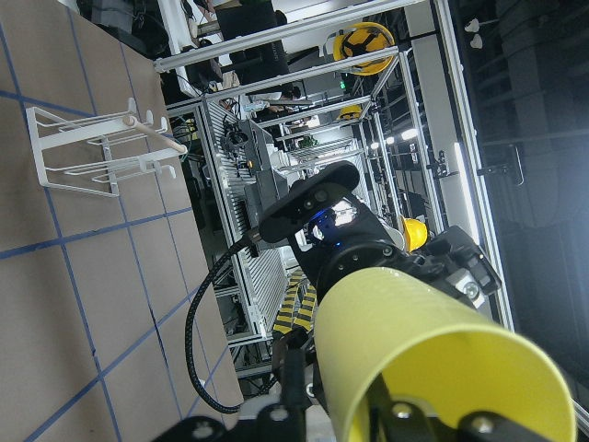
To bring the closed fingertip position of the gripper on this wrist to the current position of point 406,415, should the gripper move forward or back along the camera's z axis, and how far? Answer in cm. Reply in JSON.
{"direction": "back", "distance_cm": 5.0}

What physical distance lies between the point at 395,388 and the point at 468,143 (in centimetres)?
128.1

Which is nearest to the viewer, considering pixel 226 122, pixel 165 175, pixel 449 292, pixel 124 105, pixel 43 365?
pixel 449 292

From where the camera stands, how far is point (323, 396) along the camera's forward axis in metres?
0.181

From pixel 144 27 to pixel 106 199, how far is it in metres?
0.717

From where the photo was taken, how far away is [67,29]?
0.885 metres

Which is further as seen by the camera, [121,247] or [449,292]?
[121,247]

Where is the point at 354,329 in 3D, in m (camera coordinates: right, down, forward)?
(0.020, 0.037, 0.149)

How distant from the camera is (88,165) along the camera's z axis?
793 mm

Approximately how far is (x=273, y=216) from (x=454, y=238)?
124 mm

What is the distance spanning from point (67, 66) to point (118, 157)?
0.209m

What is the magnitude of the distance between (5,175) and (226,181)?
4.692 ft

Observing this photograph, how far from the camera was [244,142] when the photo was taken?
233.7cm

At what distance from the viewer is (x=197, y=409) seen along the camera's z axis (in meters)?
1.097

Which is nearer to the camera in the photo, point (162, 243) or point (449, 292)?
point (449, 292)

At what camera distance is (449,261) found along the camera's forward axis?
0.771 feet

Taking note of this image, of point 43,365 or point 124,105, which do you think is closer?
point 43,365

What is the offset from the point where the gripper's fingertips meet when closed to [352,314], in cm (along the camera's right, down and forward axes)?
(0.8, -2.3, 0.2)

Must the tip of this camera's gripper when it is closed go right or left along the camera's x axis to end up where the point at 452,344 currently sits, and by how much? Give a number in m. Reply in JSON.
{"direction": "right", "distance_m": 0.054}

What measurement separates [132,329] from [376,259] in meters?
0.727

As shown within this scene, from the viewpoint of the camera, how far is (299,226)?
31.1 centimetres

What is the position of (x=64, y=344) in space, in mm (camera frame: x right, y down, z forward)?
(-362, 190, 664)

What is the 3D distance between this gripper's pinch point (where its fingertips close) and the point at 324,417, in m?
0.055

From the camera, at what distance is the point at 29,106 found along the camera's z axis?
27.81 inches

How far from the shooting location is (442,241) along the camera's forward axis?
0.836 feet

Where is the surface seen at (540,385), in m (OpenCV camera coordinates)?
(0.085, 0.057, 0.149)

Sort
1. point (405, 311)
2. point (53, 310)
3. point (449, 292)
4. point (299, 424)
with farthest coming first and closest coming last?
1. point (53, 310)
2. point (449, 292)
3. point (405, 311)
4. point (299, 424)
